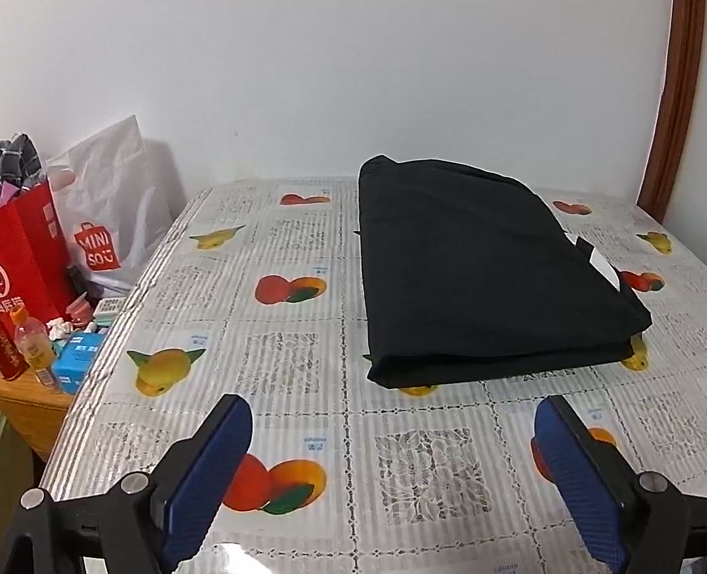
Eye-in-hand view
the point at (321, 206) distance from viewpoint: 61 centimetres.
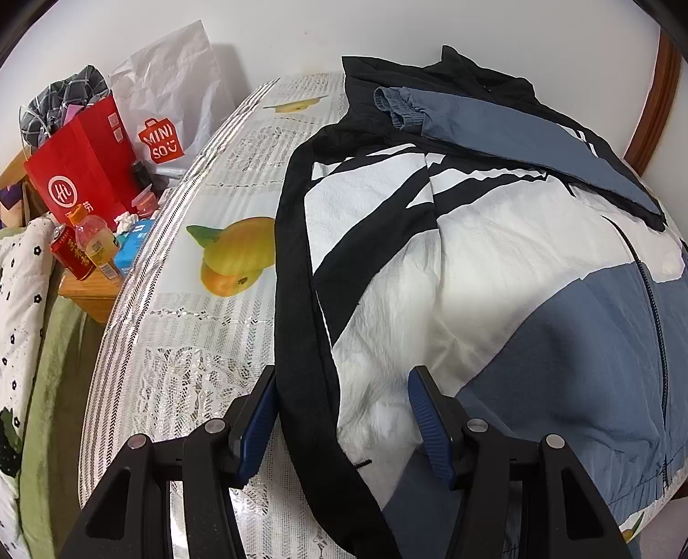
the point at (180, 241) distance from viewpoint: 16 centimetres.
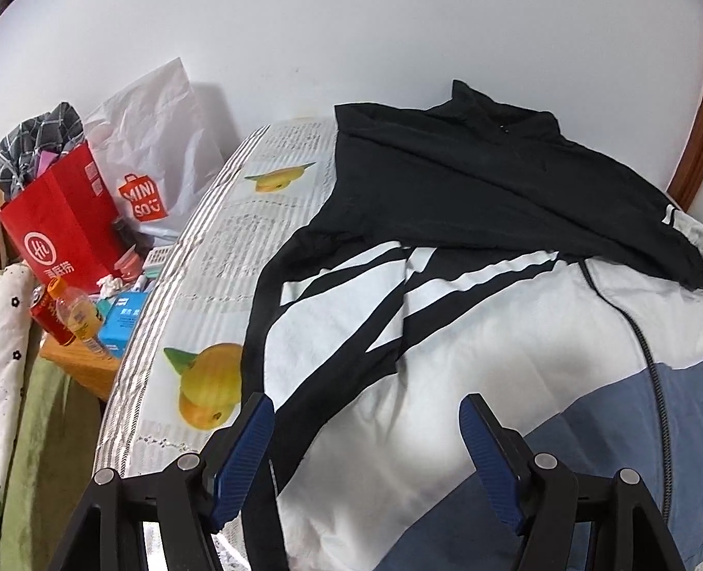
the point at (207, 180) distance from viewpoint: 47 centimetres.
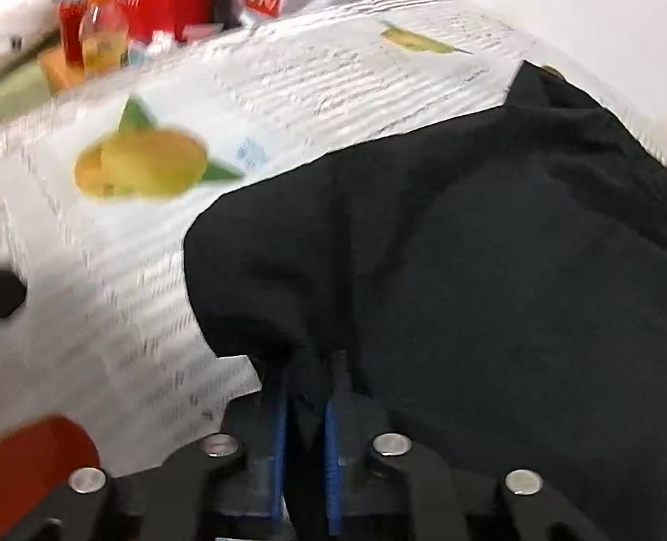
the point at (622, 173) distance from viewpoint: 23 centimetres.
